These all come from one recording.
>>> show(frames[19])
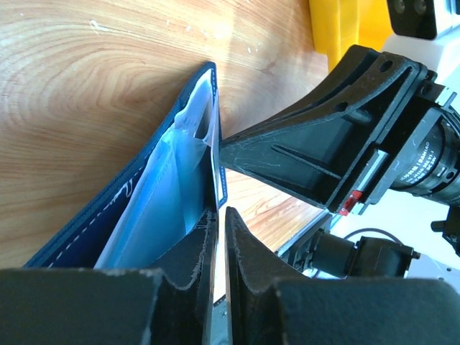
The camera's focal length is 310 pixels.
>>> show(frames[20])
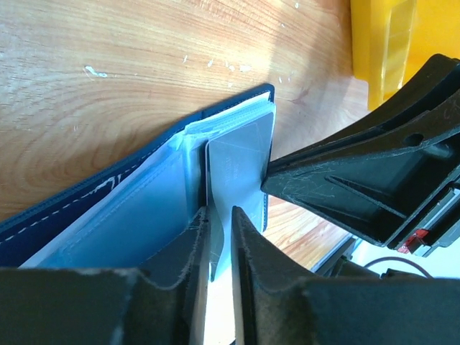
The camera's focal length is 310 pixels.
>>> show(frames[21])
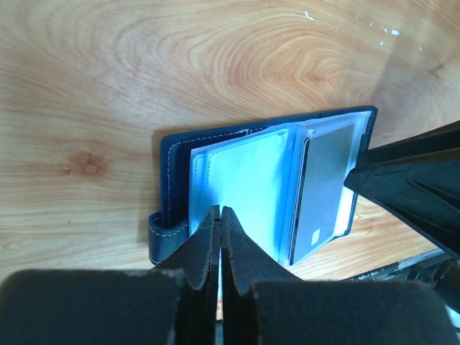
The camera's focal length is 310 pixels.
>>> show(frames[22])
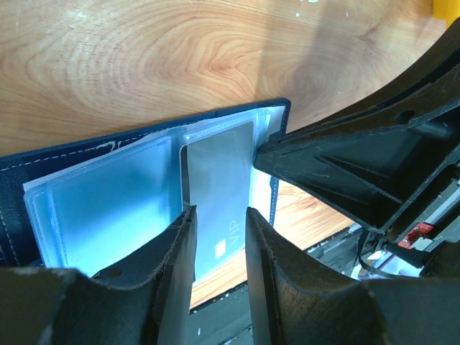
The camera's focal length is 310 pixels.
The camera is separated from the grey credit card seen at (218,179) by 17 cm.
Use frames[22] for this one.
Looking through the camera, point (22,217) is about 11 cm away.
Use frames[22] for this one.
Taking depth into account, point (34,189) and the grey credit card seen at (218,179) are 9 cm apart.
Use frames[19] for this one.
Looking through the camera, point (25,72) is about 10 cm away.
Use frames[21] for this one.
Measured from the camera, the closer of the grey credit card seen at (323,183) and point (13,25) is point (13,25).
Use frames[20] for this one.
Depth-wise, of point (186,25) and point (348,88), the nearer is point (186,25).
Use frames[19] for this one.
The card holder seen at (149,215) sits 14 cm from the camera.
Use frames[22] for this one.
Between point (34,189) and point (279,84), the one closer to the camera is point (34,189).
